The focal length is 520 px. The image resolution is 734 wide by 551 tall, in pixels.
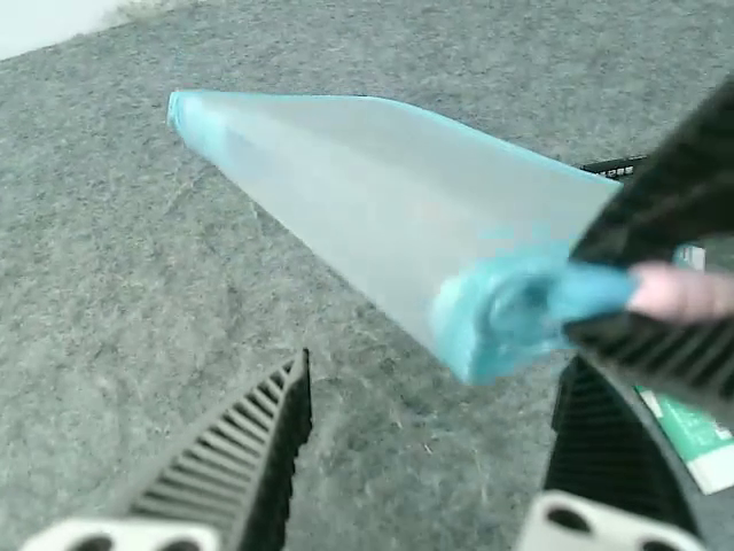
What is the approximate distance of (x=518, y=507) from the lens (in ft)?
0.633

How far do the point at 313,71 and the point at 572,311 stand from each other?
11.29 inches

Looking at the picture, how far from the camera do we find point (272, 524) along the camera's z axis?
0.291 feet

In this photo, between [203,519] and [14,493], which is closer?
[203,519]

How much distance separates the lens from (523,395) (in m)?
0.216

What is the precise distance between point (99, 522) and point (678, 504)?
0.082 meters

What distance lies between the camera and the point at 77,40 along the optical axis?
0.369 m

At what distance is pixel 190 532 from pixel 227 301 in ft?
0.603

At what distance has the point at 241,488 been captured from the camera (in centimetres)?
8.2

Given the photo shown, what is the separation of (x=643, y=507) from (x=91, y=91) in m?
0.374

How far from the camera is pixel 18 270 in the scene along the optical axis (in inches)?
10.32

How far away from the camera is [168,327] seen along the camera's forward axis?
0.789ft

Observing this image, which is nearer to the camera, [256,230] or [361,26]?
[256,230]

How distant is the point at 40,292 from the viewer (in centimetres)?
25.5

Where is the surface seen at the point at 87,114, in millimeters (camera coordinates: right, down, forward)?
(-173, -101, 325)

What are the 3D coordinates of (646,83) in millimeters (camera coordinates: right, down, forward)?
(174, -119, 321)

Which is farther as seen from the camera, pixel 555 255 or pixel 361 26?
pixel 361 26
